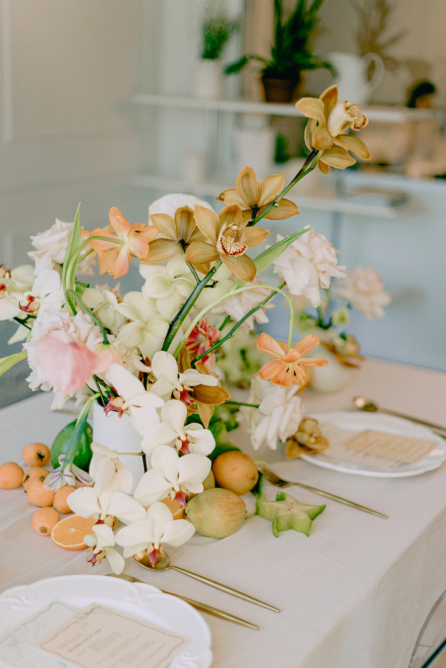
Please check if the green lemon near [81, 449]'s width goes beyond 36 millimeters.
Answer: Yes
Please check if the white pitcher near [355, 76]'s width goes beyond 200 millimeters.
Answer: No
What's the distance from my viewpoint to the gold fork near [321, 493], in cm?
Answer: 144.2 centimeters
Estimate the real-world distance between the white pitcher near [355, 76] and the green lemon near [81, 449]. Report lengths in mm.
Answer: 2212 millimeters
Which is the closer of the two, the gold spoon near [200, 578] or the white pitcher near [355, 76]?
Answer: The gold spoon
